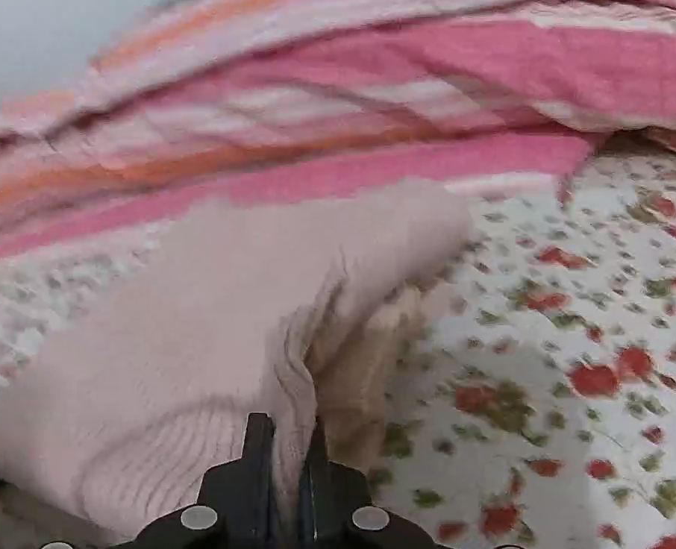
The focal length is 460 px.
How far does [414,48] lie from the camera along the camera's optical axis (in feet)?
1.093

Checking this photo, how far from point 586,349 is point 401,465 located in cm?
10.1

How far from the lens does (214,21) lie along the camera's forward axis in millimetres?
405

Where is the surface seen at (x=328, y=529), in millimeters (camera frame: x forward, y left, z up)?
(73, 1, -46)

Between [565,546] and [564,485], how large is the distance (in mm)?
24

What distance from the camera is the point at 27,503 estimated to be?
0.170m

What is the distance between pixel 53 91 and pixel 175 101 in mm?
289

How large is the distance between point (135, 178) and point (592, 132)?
478 mm

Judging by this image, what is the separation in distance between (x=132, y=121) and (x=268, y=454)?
1.531 feet

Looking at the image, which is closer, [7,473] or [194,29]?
[7,473]

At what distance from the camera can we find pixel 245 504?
79mm

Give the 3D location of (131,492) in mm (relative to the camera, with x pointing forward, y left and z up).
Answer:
(121, 63, -68)

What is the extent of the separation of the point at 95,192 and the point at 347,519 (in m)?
0.576

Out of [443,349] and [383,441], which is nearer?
[383,441]

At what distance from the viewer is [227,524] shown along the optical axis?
0.072m

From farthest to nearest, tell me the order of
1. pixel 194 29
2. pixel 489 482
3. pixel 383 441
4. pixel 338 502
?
pixel 194 29
pixel 383 441
pixel 489 482
pixel 338 502

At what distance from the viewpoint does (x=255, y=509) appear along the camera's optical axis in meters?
0.078

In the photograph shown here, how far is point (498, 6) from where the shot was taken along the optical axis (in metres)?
0.317

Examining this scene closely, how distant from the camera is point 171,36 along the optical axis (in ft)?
1.399

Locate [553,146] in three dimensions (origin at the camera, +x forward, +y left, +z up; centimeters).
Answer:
(34.4, -18.1, 10.8)

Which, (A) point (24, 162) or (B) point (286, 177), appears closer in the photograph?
(B) point (286, 177)

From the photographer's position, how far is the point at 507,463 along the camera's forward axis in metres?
0.146

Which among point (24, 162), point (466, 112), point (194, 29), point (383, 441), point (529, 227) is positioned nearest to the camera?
point (383, 441)
